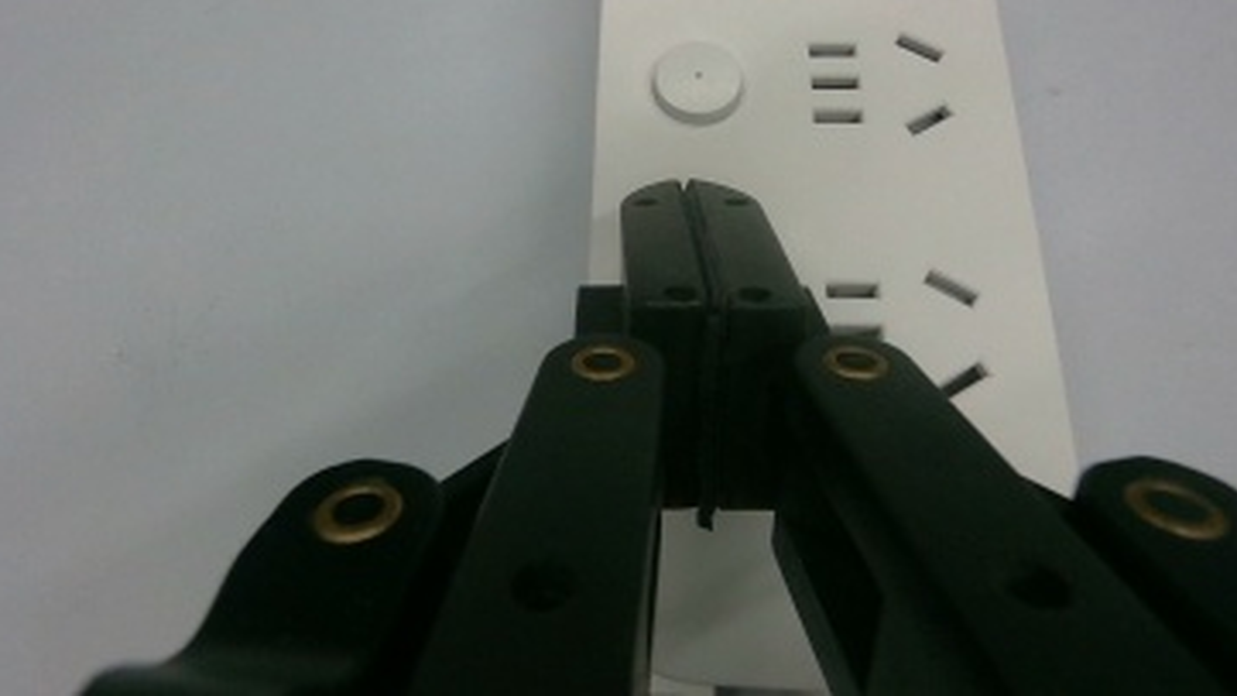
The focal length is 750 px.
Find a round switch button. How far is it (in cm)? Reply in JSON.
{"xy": [700, 84], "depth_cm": 12.5}
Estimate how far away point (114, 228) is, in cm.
15.4
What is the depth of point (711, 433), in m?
0.083
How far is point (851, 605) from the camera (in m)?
0.067
